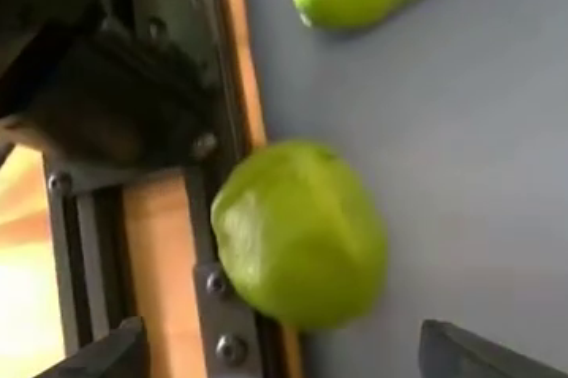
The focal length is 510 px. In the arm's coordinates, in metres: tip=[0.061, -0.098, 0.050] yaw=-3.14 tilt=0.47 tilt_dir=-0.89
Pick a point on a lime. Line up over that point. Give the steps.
Lime: at (299, 234)
Spot straight below the gripper: (313, 323)
Gap right in the image ≈ -0.002 m
Gap up in the image ≈ 0.024 m
Image right, in the arm's axes = (cos(yaw), sin(yaw)) = (cos(-3.14), sin(-3.14)) = (-1.000, -0.002)
Image up, in the arm's axes = (-sin(yaw), cos(yaw)) = (0.002, -1.000)
Move = gap right × image right + gap up × image up = -0.002 × (-1.000, -0.002) + 0.024 × (0.002, -1.000) = (0.002, -0.024) m
Target = tip + move = (0.061, -0.098) + (0.002, -0.024) = (0.063, -0.122) m
Distance to move = √(0.002² + (-0.024)²) = 0.024 m
Lined up before moving (within 0.02 m)? 0.024 ≥ 0.02, so no
